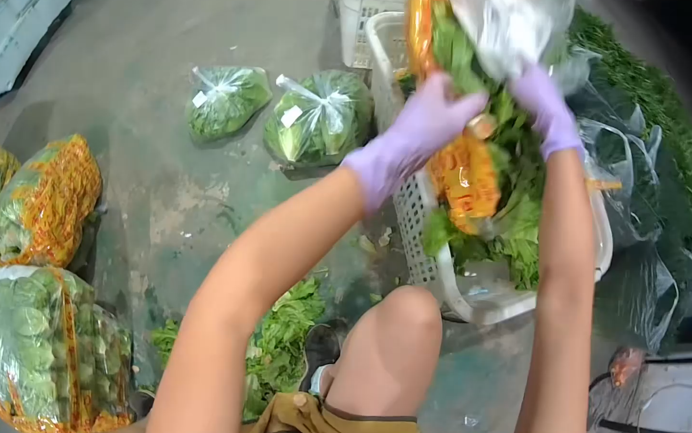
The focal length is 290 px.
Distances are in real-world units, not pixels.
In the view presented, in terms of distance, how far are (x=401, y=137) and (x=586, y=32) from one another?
122.3 cm

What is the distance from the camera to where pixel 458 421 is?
0.705 metres

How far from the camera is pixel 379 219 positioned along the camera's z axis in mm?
837

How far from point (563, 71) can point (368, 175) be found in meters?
0.374

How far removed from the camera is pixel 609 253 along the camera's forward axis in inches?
19.12

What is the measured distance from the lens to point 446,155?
0.406 meters

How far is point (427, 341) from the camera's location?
0.369 m

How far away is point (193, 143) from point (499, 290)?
97.8 cm

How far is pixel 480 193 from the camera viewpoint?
14.75 inches

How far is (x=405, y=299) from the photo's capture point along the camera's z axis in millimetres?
391

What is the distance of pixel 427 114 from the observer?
23.8 cm

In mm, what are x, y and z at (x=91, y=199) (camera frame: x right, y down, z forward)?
(-857, -61, 713)

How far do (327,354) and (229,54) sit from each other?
110.0 cm

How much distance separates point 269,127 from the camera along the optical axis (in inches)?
32.83

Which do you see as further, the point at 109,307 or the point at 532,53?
the point at 109,307

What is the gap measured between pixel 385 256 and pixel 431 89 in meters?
0.616

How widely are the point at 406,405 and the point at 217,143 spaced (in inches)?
35.05

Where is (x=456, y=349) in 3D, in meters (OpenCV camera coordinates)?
(0.319, 0.380, 0.743)

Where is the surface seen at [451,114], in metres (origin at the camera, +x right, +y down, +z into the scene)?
(0.094, -0.091, 0.239)
